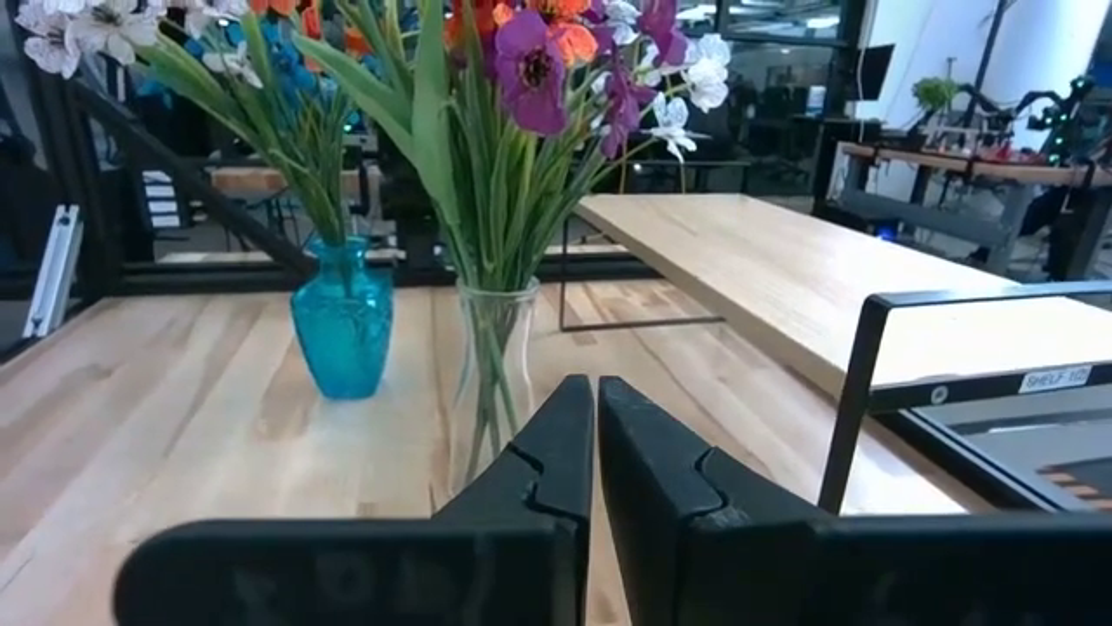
The real-world width of the blue vase at (x=341, y=303) is close to 73 mm.
Measured along its longest side, the blue vase at (x=341, y=303) is about 124 mm.
The depth at the blue vase at (x=341, y=303) is 425 mm.
